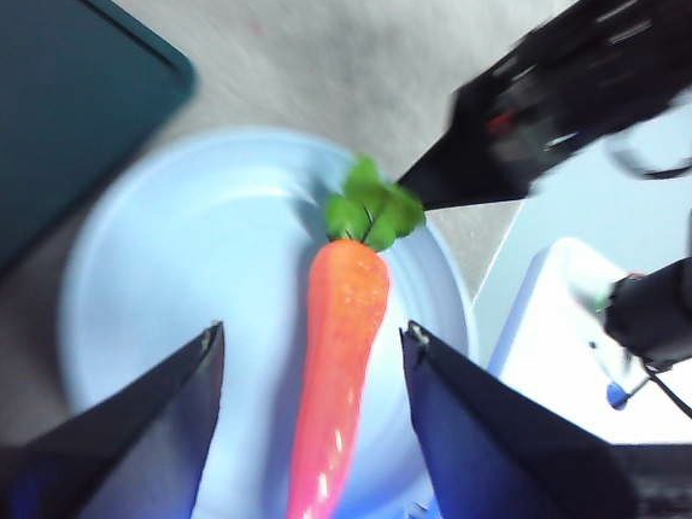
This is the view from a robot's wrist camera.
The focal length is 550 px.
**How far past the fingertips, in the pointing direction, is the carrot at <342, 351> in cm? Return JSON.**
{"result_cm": 13.1}

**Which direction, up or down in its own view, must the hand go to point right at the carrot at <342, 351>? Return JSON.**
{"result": "down"}

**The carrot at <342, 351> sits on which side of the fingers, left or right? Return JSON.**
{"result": "right"}

